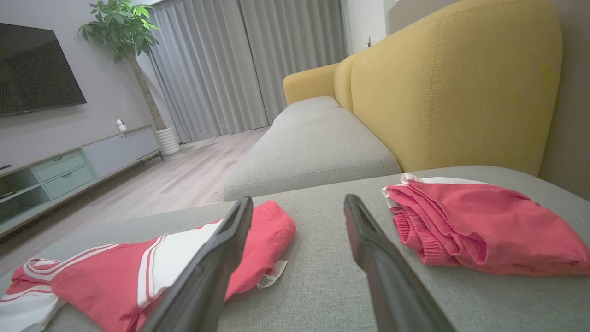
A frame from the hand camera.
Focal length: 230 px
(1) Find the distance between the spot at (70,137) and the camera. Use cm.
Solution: about 224.7 centimetres
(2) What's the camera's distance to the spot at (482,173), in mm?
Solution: about 410 millimetres
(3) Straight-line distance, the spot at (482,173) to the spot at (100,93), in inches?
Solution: about 143.6 inches
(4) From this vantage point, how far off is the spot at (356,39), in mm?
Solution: about 2530 millimetres
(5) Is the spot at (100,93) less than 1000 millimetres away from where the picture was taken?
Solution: no
